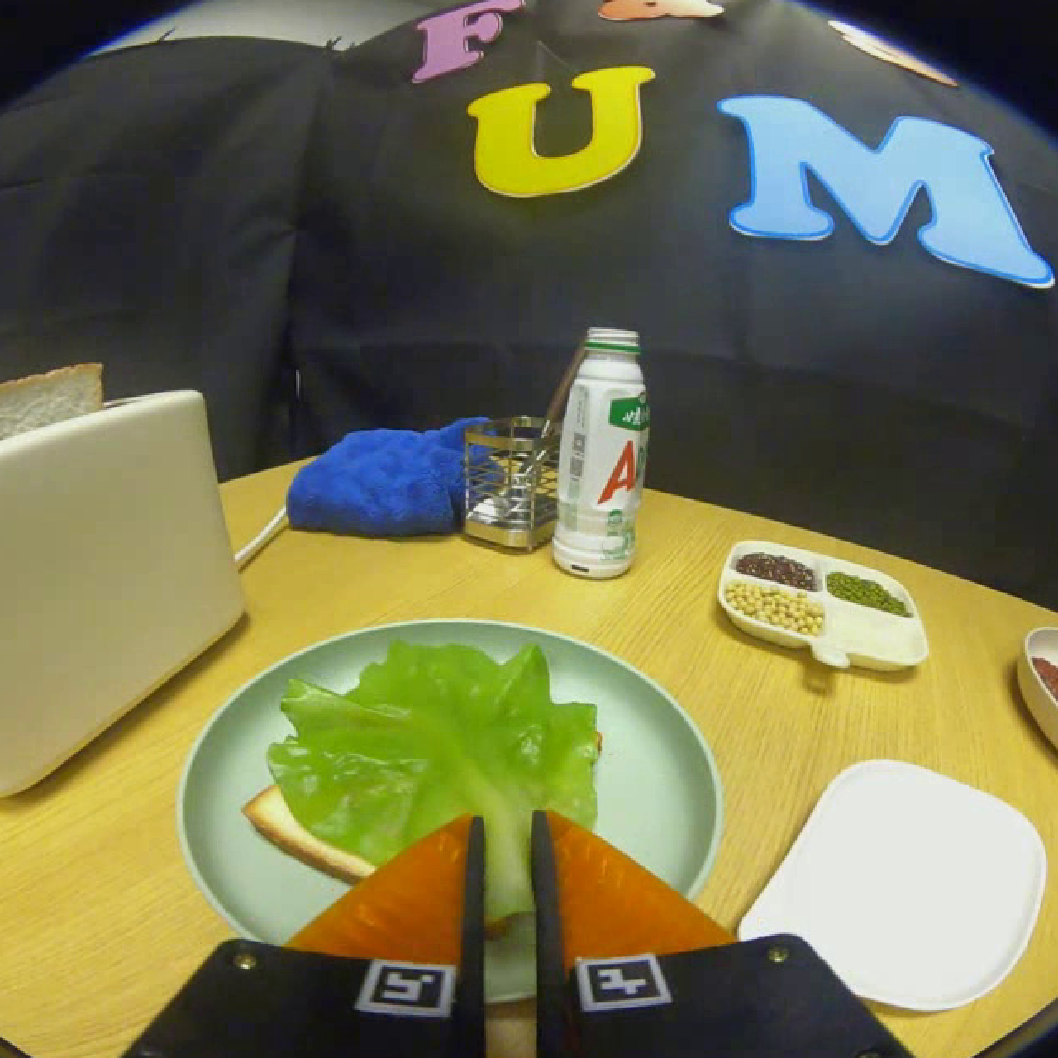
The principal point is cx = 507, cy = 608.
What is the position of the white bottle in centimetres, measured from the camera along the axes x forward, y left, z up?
34.0, -6.5, 16.0

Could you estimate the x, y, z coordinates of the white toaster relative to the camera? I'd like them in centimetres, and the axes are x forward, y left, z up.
18.7, 20.1, 1.7

